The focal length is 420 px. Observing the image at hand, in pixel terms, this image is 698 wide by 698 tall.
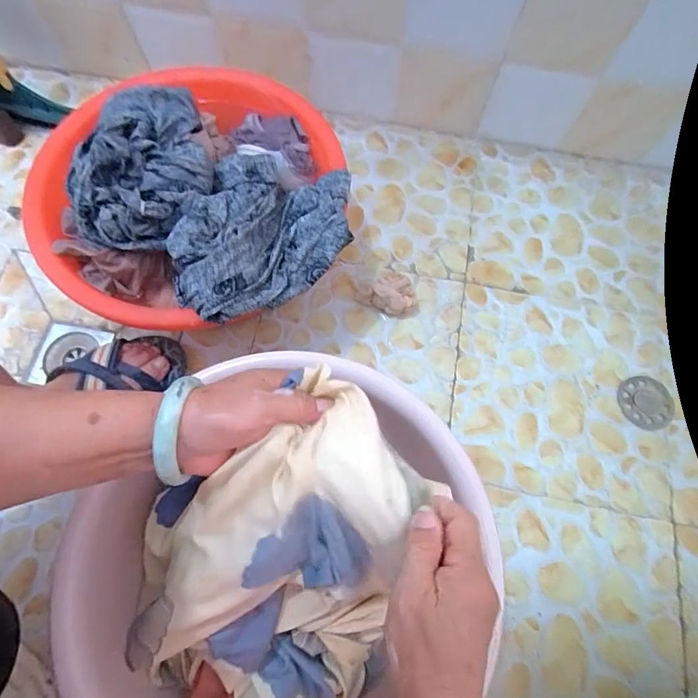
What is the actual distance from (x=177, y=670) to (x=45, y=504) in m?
0.282

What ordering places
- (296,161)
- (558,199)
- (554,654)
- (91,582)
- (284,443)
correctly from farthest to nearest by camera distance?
(558,199) > (296,161) > (554,654) > (91,582) > (284,443)

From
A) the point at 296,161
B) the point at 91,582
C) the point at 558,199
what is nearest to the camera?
the point at 91,582

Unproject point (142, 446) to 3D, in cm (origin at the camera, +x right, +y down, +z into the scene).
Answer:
(-13.6, 6.4, 27.8)

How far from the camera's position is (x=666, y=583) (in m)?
0.499

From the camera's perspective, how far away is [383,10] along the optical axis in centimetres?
59.4

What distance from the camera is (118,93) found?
0.530 metres

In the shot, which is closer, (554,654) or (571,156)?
(554,654)

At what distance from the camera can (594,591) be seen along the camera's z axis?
0.501 meters

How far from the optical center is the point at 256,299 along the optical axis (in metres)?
0.449

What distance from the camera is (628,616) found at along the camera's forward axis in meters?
0.493

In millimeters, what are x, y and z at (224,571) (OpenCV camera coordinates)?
(-92, 165, 311)

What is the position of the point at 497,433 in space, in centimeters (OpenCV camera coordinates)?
(20.1, 11.5, 57.1)

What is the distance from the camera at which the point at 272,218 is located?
0.493 m

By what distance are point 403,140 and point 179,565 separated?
705 mm

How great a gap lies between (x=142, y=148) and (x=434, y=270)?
1.380 feet

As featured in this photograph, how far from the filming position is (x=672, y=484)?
546mm

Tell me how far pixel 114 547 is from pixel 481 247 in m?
0.614

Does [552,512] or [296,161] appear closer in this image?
[552,512]

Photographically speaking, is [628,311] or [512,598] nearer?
[512,598]

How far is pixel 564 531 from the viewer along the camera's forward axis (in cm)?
52.6

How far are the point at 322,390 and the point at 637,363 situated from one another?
0.516 m

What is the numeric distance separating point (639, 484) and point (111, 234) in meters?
0.708
